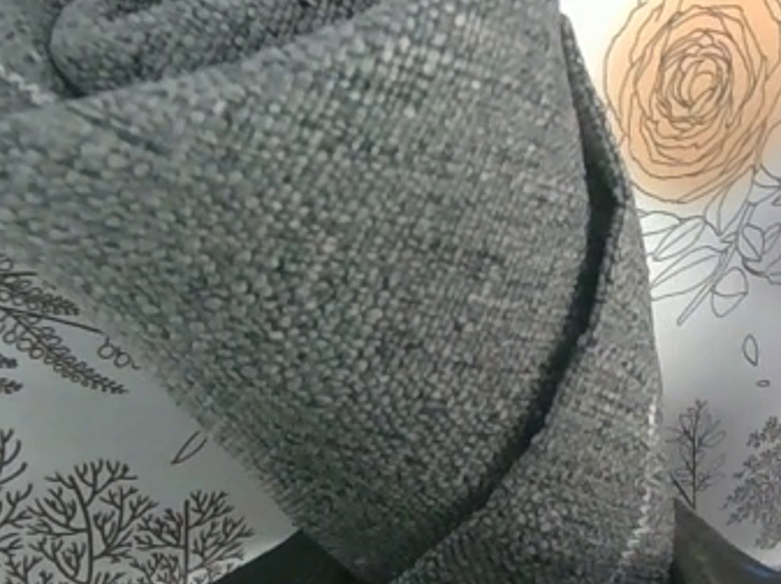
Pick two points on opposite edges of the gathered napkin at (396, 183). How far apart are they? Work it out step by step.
True size ≈ 5.3 cm
Edges: (178, 397), (563, 21)
Apparent size = √((563 - 178)² + (397 - 21)²) = 538 px
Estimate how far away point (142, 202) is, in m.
0.07
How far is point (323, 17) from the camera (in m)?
0.09
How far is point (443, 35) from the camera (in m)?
0.08
